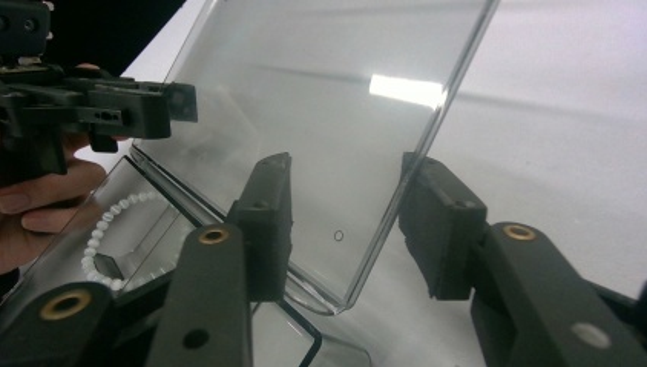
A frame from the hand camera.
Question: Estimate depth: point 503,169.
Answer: Looks like 12.7 centimeters.

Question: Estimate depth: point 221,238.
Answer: Looks like 6.8 centimeters.

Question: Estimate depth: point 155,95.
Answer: Looks like 17.0 centimeters.

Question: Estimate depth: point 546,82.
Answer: Looks like 13.6 centimeters.

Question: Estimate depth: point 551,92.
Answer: Looks like 13.3 centimeters.

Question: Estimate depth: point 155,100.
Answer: Looks like 17.0 centimeters.

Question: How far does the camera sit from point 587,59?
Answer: Around 13.2 centimeters.

